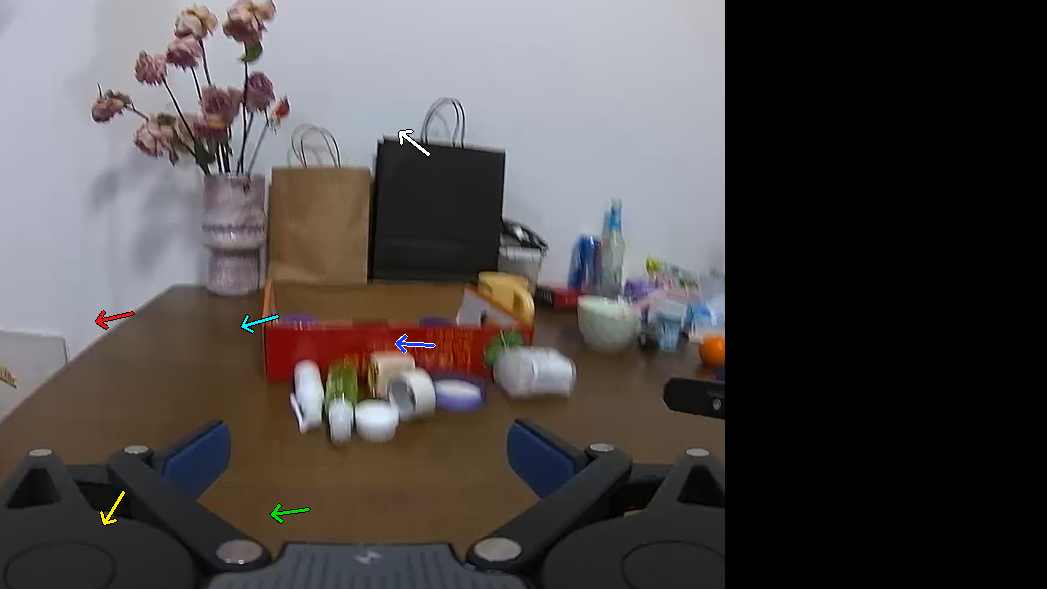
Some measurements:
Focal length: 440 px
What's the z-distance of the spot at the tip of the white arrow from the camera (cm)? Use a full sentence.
The distance from the camera to the spot at the tip of the white arrow is 89.4 cm.

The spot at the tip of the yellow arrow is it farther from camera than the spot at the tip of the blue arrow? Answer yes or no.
no

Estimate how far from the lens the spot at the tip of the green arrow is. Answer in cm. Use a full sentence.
Judging by eye, the spot at the tip of the green arrow is 27.3 cm from the camera.

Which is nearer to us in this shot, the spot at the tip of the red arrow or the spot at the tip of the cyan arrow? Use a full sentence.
When the spot at the tip of the red arrow and the spot at the tip of the cyan arrow are compared by distance to the camera, the closer is the spot at the tip of the cyan arrow.

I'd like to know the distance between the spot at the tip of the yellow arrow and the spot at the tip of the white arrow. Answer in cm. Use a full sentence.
The spot at the tip of the yellow arrow and the spot at the tip of the white arrow sit about 92.7 cm from each other.

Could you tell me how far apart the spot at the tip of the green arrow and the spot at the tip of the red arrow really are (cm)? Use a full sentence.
The estimated distance from the spot at the tip of the red arrow to the spot at the tip of the green arrow is 89.6 cm.

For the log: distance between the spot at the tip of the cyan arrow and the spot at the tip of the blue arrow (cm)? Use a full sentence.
The straight-line distance between the spot at the tip of the cyan arrow and the spot at the tip of the blue arrow is 28.8 cm.

